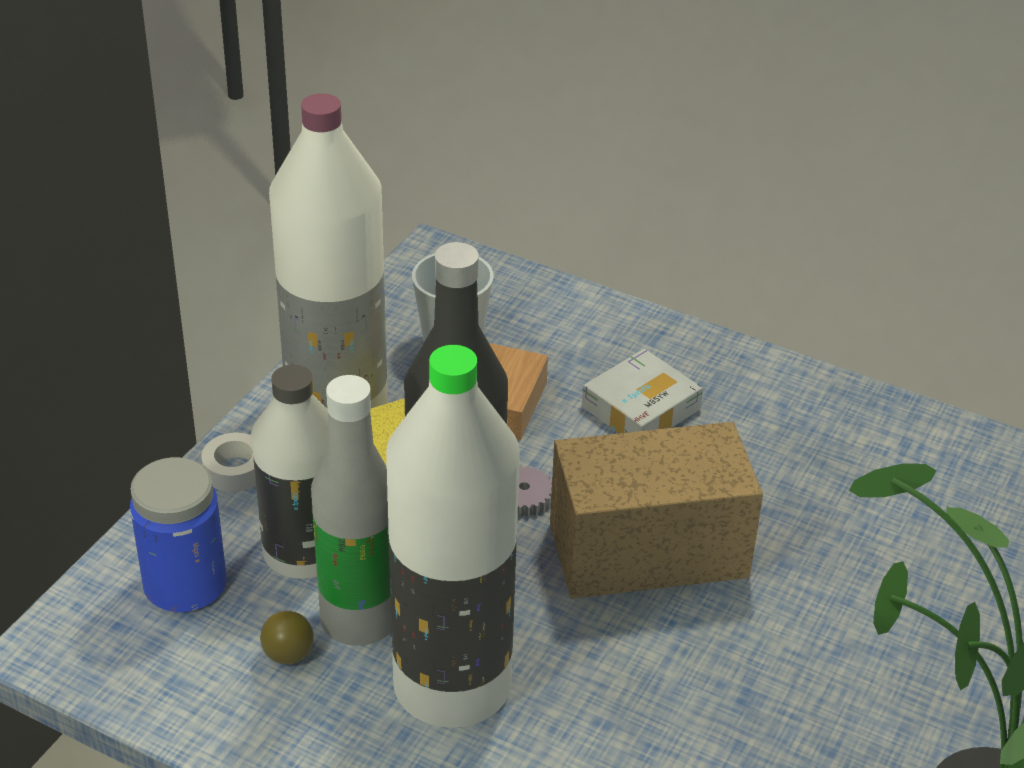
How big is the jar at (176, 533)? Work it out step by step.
Actual size ~ 12.1 cm
Edges: (168, 458), (186, 611)
Size in the image = sqrt((186 - 168)**2 + (611 - 458)**2) = 154 px
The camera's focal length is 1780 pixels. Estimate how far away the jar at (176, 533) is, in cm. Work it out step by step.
Depth = focal length * actual size / size in the image = 1780 * 12.1 / 154 = 139.9 cm
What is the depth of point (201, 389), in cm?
261.8
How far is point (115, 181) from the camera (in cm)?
186.0
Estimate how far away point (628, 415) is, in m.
1.518
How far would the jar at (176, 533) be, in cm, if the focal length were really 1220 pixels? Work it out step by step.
Depth = focal length * actual size / size in the image = 1220 * 12.1 / 154 = 95.9 cm
